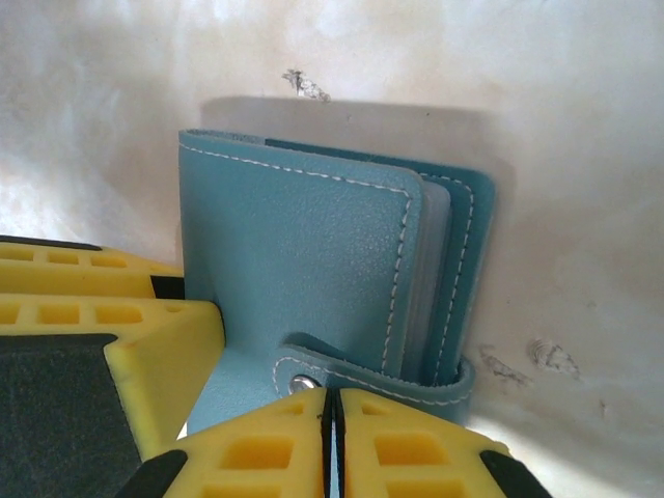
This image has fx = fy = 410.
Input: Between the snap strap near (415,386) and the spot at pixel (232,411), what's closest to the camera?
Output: The snap strap near (415,386)
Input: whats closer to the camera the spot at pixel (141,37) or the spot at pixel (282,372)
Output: The spot at pixel (282,372)
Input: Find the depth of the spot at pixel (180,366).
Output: 4 inches
